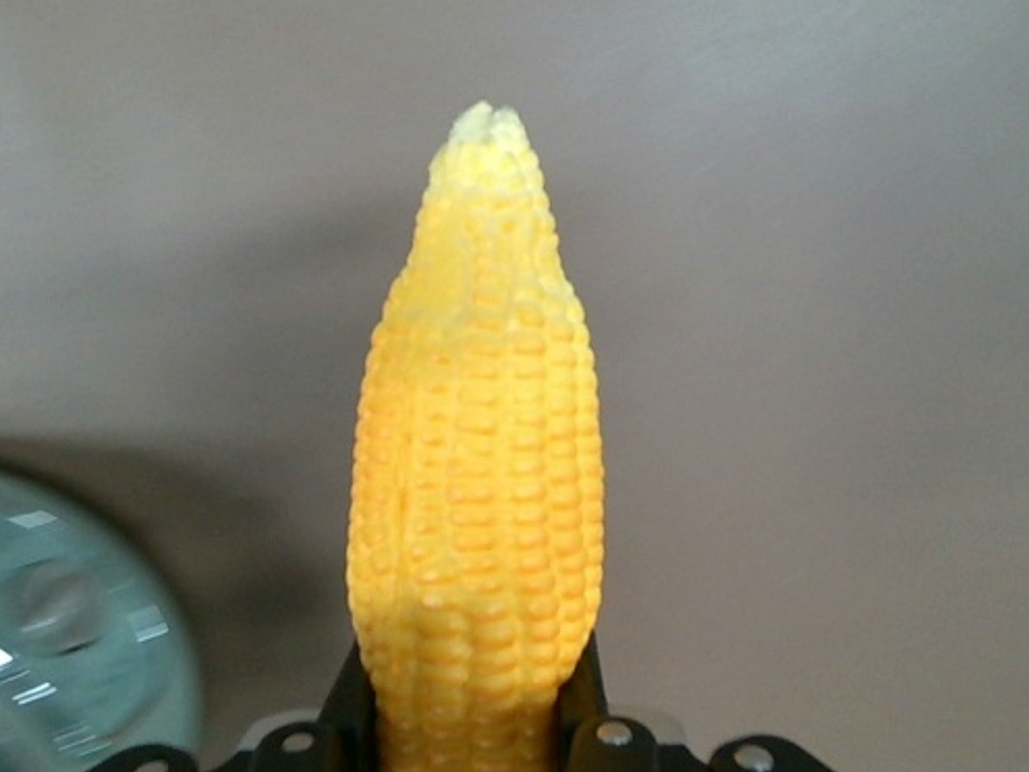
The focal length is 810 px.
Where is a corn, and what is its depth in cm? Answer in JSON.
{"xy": [476, 509], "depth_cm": 12.2}
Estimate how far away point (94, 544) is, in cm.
38.8
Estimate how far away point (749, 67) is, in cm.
33.7
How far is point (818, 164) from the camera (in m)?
0.348
